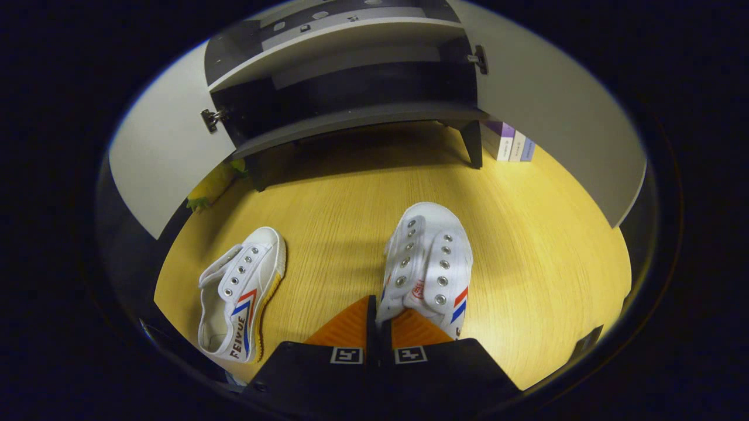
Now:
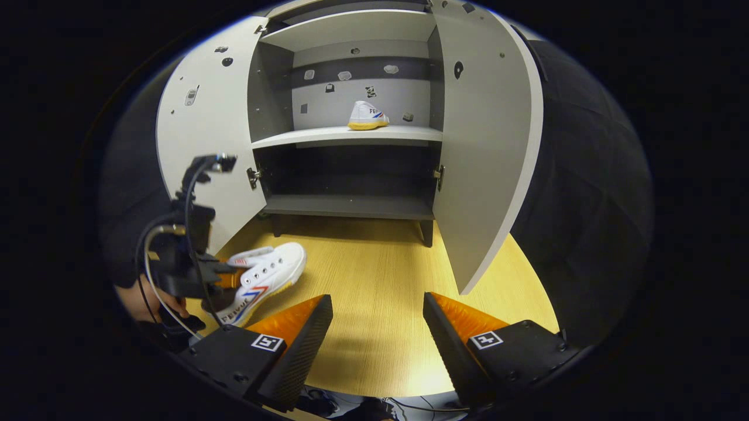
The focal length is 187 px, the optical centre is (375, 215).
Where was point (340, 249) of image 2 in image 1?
[345, 187]
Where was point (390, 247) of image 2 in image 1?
[422, 173]
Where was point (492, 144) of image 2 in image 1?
out of view
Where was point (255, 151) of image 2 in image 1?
[214, 93]
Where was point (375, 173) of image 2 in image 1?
[378, 92]
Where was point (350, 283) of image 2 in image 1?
[365, 236]
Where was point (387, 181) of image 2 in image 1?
[397, 94]
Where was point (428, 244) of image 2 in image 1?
[476, 165]
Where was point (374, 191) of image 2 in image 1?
[381, 100]
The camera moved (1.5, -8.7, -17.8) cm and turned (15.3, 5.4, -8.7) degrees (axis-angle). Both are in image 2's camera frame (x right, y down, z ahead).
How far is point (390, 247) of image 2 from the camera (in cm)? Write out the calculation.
Match in image 1: (422, 173)
Lens distortion: too large to triangulate
Estimated depth ≈ 51.1 cm
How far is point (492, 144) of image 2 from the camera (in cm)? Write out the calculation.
Match in image 1: out of view, so can't triangulate
Estimated depth ≈ 16.1 cm
